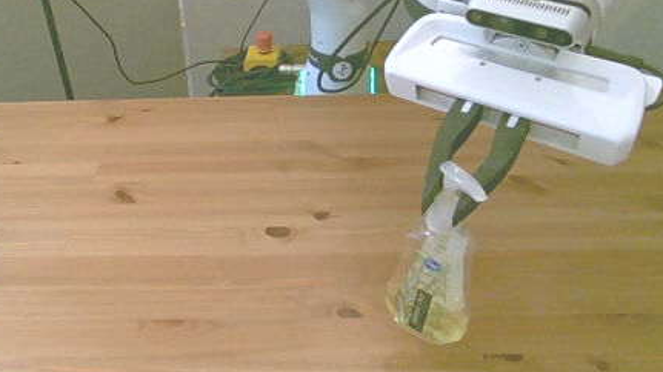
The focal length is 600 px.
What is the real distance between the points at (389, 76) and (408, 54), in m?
0.024
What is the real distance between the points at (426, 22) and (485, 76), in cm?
7.6
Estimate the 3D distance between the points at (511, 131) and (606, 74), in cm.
8.4
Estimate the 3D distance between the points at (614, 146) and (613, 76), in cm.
6.0
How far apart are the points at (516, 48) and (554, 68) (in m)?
0.034
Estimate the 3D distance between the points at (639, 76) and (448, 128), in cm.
14.2
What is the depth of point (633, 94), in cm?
44.6
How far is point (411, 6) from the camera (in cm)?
64.2
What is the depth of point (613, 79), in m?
0.458
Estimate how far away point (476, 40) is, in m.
0.515
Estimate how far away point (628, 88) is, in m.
0.450
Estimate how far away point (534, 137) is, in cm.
48.0
